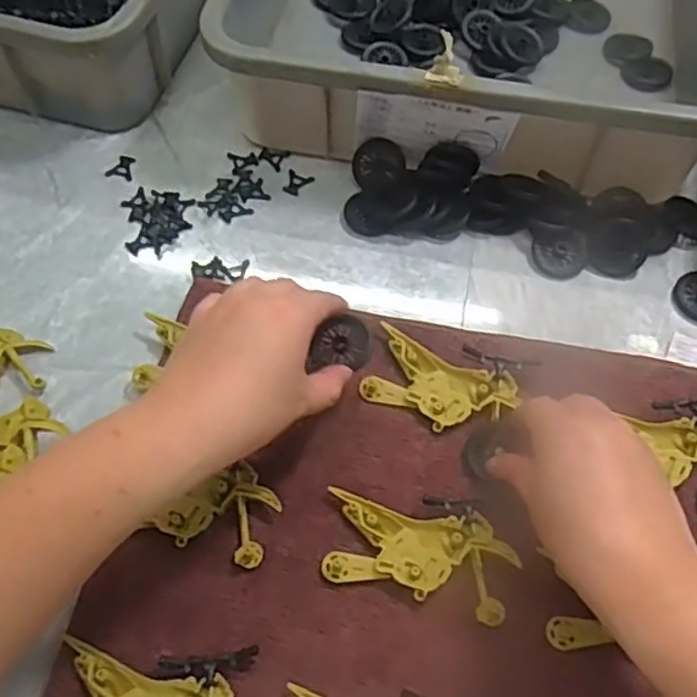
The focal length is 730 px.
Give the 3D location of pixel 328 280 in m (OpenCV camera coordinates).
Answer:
(-0.014, -0.046, 0.492)

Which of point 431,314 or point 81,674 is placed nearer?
point 81,674

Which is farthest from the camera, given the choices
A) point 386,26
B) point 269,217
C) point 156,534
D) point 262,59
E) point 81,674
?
point 386,26

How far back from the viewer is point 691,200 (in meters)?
0.534

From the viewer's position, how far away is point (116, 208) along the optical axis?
1.721 ft

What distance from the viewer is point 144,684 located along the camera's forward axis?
0.362 metres

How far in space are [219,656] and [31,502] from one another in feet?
0.429

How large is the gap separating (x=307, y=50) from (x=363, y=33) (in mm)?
51

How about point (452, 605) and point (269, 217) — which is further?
point (269, 217)

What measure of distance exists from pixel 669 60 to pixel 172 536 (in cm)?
53.3

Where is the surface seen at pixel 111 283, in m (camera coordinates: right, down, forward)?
(-0.162, -0.044, 0.496)

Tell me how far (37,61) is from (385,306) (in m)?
0.295

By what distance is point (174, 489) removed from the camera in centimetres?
31.8

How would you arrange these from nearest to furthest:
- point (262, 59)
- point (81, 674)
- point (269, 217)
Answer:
1. point (81, 674)
2. point (262, 59)
3. point (269, 217)

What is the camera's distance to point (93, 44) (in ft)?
1.559

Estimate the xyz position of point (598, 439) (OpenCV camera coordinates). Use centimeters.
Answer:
(11.7, 4.2, 34.1)

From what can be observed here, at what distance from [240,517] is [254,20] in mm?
374

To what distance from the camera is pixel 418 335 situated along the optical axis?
46.4 centimetres

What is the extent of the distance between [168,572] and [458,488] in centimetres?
16.8

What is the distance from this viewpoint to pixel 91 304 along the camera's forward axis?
489mm

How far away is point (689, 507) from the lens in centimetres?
40.8

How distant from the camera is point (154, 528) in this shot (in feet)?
1.320

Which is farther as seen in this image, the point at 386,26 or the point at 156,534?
the point at 386,26
